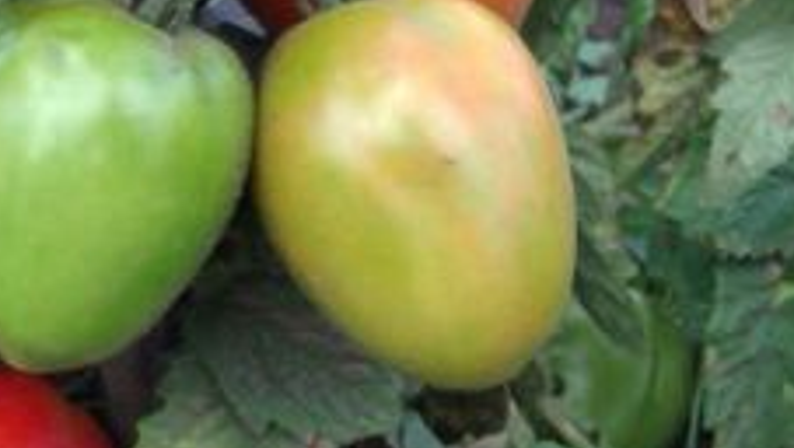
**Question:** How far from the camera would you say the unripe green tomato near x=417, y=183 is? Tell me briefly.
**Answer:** It's roughly 53.5 cm from the lens.

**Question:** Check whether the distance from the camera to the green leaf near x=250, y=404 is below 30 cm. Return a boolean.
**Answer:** false

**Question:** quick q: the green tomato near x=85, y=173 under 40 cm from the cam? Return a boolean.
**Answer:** false

